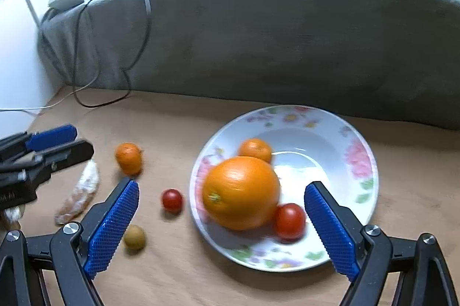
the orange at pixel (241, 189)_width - 2.4 in
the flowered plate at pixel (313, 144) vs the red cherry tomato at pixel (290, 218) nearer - The red cherry tomato
